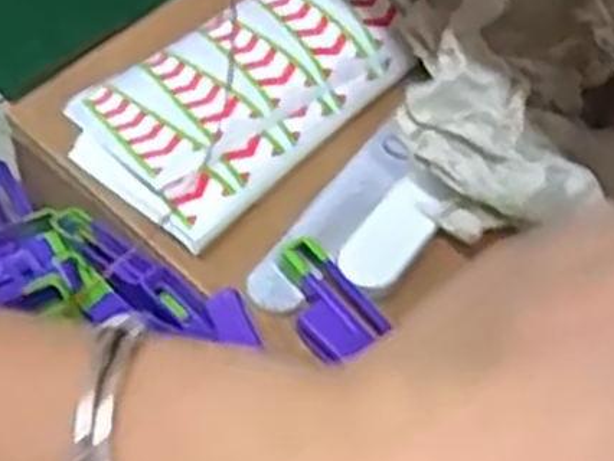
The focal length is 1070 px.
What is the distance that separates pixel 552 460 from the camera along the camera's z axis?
21.2cm

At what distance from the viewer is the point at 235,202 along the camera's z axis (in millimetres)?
344

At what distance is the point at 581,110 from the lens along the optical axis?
0.378 m

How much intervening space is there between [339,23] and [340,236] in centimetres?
8.3

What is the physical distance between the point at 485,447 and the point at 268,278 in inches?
5.22

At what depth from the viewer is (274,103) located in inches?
14.09

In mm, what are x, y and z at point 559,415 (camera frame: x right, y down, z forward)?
(50, 37, 215)

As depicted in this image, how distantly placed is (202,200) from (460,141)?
8.3 centimetres

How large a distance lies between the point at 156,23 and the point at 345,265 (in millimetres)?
126

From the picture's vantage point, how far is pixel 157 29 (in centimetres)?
39.5

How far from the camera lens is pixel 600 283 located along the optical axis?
0.753ft

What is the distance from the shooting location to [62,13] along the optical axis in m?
0.499

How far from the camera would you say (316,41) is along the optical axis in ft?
1.228

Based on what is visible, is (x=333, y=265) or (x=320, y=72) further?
(x=320, y=72)

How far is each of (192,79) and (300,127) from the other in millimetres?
40

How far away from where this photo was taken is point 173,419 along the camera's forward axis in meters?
0.209

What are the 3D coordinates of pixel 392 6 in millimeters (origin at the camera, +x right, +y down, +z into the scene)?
(30, -81, 389)

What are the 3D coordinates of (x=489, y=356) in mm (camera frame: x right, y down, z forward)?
(38, 26, 225)

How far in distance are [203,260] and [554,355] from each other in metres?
0.145
